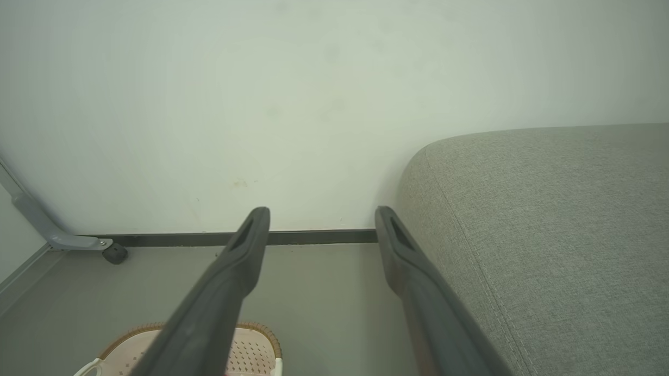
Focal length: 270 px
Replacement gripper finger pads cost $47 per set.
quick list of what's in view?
gripper fingers, grey upholstered furniture, basket, caster wheel on a metal leg, wall, floor
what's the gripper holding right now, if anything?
The gripper isn't holding anything; its fingers are open and empty.
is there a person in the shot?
No, nobody is visible in the shot.
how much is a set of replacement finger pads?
A set of replacement finger pads costs $47.
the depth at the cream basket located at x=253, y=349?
42.5 cm
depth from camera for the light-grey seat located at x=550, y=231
24.3 cm
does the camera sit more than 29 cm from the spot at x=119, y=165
yep
